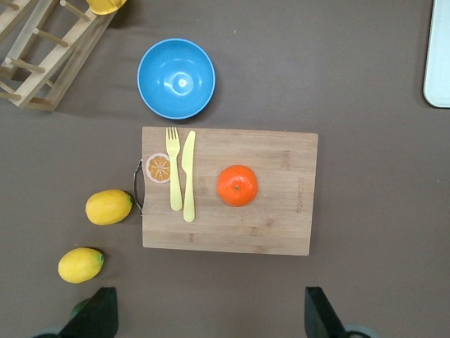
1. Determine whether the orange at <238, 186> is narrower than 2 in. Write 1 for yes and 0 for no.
0
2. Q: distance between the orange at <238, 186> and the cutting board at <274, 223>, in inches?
4.8 in
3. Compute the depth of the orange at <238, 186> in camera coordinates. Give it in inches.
21.7 in
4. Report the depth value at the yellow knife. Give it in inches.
23.5 in
